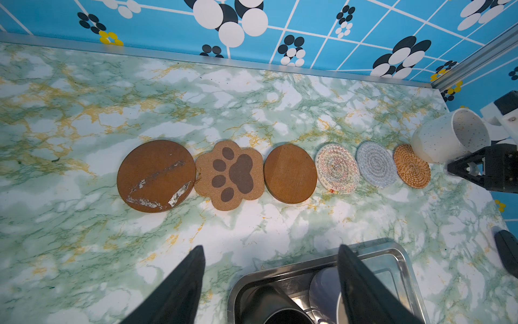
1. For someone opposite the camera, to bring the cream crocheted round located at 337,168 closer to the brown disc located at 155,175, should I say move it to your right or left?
Right
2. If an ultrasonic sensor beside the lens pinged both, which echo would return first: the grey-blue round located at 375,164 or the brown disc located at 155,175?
The brown disc
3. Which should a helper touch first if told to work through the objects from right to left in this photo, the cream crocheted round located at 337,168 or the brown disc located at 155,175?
The cream crocheted round
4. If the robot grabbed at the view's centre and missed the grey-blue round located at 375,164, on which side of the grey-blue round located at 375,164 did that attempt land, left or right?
Left
